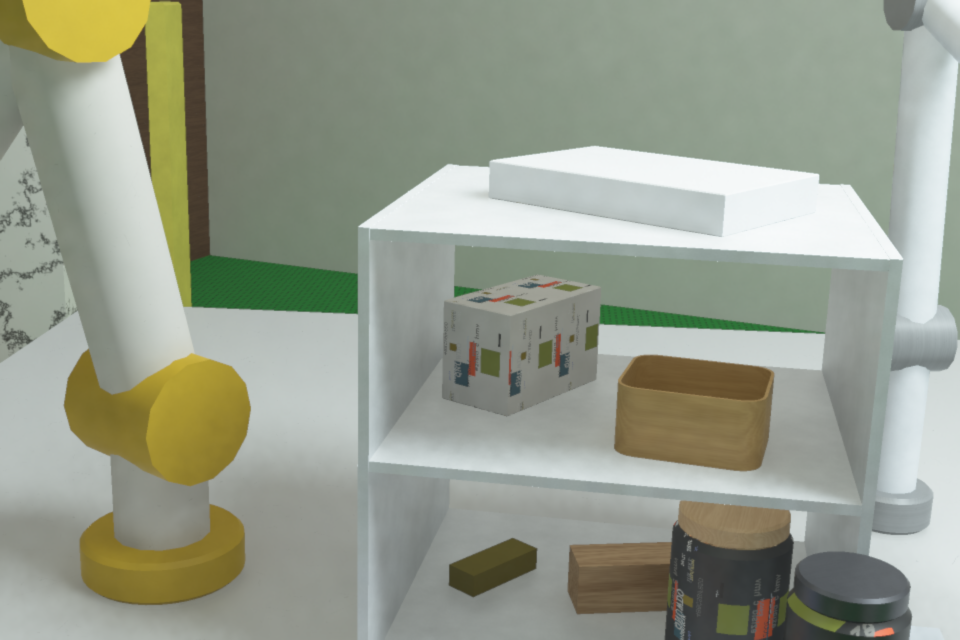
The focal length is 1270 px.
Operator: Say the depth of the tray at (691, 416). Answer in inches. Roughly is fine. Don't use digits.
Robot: thirty-three inches
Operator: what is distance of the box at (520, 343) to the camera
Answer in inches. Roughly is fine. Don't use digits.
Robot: thirty-six inches
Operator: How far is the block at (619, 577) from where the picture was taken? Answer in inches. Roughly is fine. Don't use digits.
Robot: thirty-eight inches
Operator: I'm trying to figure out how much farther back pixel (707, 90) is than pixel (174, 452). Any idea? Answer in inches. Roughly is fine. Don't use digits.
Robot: one hundred twenty-four inches
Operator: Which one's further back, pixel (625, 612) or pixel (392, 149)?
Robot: pixel (392, 149)
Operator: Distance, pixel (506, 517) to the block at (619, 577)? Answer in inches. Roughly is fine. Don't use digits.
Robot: eight inches
